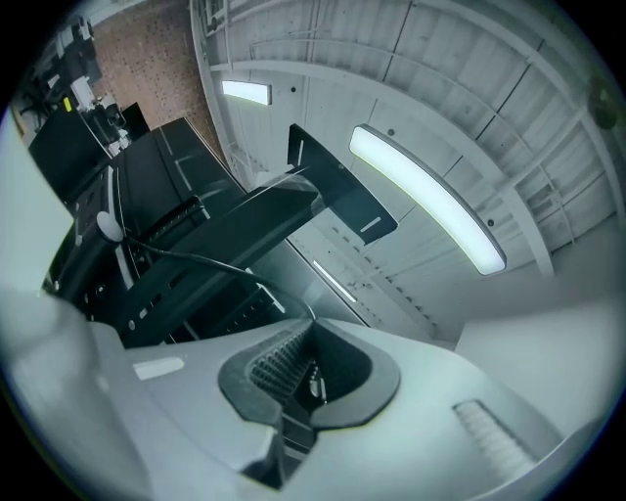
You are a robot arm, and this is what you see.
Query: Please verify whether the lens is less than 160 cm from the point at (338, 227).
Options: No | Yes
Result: No
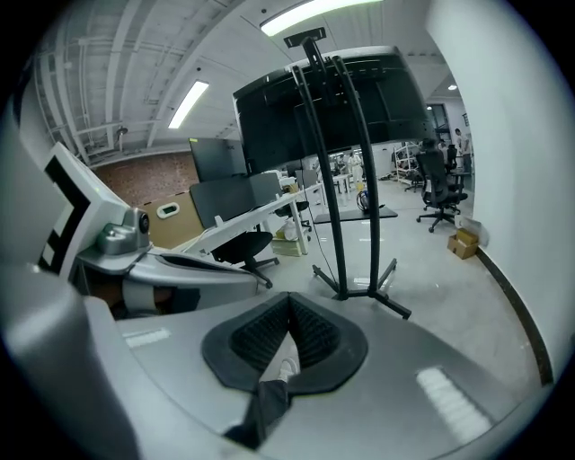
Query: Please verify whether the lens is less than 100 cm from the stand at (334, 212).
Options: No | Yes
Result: Yes
